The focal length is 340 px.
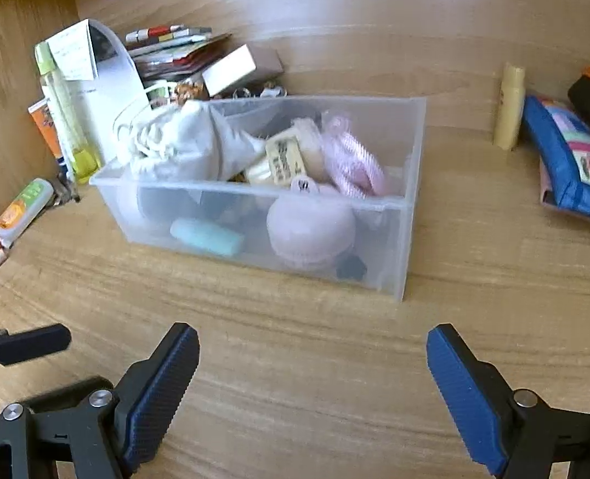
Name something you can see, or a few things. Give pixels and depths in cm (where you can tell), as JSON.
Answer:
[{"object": "wooden desk", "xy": [316, 371], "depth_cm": 18.2}, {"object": "bin", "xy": [387, 228], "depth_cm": 17.2}, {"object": "round case", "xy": [311, 228], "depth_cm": 19.5}, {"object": "bottle", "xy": [64, 124], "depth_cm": 36.2}, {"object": "zip pouch", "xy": [585, 168], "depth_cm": 19.1}, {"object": "clear box", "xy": [261, 206]}]

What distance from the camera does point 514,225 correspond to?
0.791 feet

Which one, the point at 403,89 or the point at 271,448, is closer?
the point at 271,448

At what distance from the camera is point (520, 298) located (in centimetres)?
19.0

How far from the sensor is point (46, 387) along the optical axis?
18.7cm

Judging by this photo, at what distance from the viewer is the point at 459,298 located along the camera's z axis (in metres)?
0.20

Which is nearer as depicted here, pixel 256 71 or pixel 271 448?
pixel 271 448

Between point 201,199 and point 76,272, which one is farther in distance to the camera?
point 76,272

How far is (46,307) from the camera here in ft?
0.82

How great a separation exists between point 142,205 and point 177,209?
0.129 ft

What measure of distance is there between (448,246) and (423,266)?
3.1 cm

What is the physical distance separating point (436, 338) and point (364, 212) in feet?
0.27

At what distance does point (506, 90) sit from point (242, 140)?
28.0 centimetres

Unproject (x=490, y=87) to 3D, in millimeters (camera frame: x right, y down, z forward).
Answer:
(230, -182, 326)

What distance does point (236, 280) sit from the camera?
243 millimetres

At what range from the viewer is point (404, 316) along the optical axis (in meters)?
0.20

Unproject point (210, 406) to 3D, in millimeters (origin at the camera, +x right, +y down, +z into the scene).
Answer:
(-49, 94, 173)

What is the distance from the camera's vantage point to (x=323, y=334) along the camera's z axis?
20.0 cm
